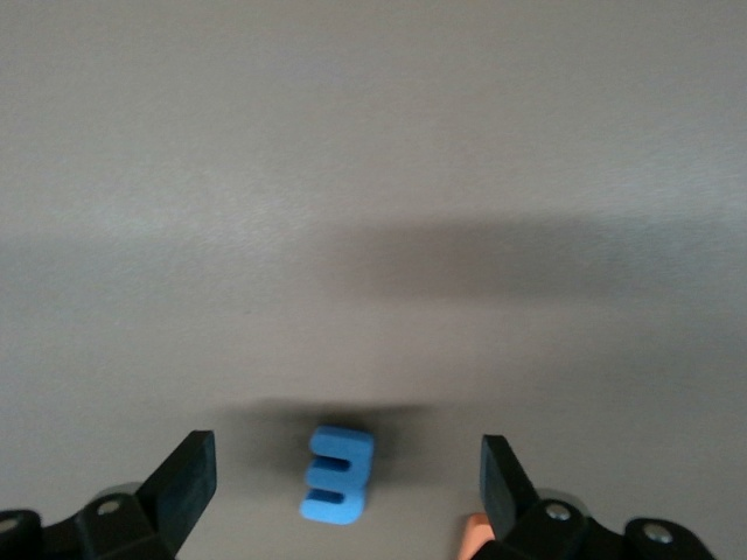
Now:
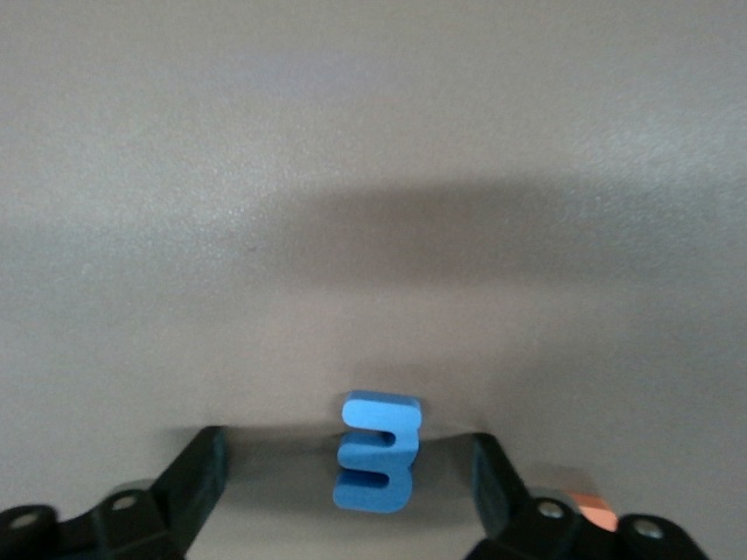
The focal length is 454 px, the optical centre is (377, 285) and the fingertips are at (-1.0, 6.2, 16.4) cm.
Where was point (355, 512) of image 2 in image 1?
[318, 522]
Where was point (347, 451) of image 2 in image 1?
[313, 474]
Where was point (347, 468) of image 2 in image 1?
[312, 487]
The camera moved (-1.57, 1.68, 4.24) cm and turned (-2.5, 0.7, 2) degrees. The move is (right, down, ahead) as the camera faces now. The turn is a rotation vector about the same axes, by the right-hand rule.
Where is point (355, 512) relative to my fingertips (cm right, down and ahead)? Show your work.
In image 1: (318, 522)
Lens distortion: small
Corrected for the turn = (318, 522) rotated by (2.5, -0.7, -2) degrees = (321, 500)
Shift in x = 321 − 355 = -34 px
Pixels from centre = 321 − 377 = -56 px
Depth = (focal length × move right − pixels from centre × move ahead) / shift = (454 × (-1.57) − (-56) × 4.24) / (-34) = (-712.78 − (-237.44)) / (-34) = -475.34 / (-34) = 14.0 cm
Right of the camera = (x − centre x) × depth / focal length = (355 − 377) × 14.0 / 454 = -0.7 cm
Down from the camera = (y − centre y) × depth / focal length = (512 − 285) × 14.0 / 454 = 7.0 cm
From the fingertips = (right, down, depth) − fingertips = (-0.7, 7.0, 14.0) − (-1.0, 6.2, 16.4) = (0.3, 0.8, -2.4) cm
Is that point where the fingertips would close? yes
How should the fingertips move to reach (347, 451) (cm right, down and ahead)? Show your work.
In image 1: (313, 474)
Lens distortion: small
Corrected for the turn = (313, 474) rotated by (2.5, -0.7, -2) degrees = (315, 454)
Shift in x = 315 − 347 = -32 px
Pixels from centre = 315 − 377 = -62 px
Depth = (focal length × move right − pixels from centre × move ahead) / shift = (454 × (-1.57) − (-62) × 4.24) / (-32) = (-712.78 − (-262.88)) / (-32) = -449.9 / (-32) = 14.1 cm
Right of the camera = (x − centre x) × depth / focal length = (347 − 377) × 14.1 / 454 = -0.9 cm
Down from the camera = (y − centre y) × depth / focal length = (451 − 285) × 14.1 / 454 = 5.2 cm
From the fingertips = (right, down, depth) − fingertips = (-0.9, 5.2, 14.1) − (-1.0, 6.2, 16.4) = (0.1, -1.0, -2.3) cm
Is that point where the fingertips would close? maybe
